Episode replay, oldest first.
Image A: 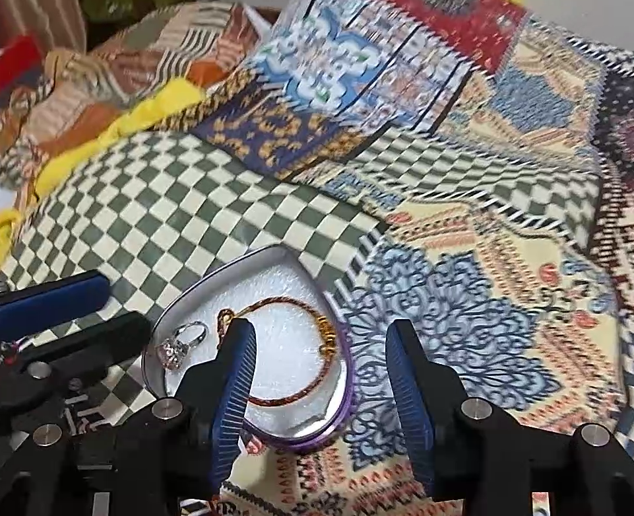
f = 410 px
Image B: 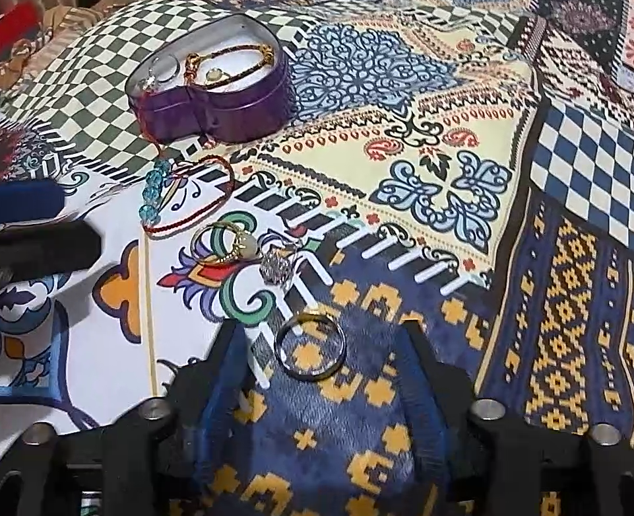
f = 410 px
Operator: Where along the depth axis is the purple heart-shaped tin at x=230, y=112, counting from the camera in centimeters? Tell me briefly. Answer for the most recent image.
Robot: Roughly 20 cm from the viewpoint.
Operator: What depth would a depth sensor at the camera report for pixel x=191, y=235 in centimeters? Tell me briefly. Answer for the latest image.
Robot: 15 cm or so.
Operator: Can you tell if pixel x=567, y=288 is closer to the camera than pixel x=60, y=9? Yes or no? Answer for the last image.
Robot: Yes.
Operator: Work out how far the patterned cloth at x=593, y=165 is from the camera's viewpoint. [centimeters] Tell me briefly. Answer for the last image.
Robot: Roughly 19 cm from the viewpoint.
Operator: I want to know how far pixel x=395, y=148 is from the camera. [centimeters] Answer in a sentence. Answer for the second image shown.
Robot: It's 17 cm away.
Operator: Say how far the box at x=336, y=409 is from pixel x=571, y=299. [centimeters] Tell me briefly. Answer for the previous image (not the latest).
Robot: Around 16 cm.
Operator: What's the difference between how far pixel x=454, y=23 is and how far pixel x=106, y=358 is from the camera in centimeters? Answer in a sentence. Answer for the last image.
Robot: My estimate is 17 cm.
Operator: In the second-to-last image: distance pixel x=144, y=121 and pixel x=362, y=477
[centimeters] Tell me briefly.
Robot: Close to 46 cm.
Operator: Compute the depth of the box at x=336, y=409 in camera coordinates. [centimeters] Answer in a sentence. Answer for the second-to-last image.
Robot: I'd say 17 cm.
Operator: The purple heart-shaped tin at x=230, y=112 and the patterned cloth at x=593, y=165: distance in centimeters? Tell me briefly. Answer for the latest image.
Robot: Somewhere around 20 cm.
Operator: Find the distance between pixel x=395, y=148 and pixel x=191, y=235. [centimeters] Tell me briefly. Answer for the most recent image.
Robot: Around 9 cm.
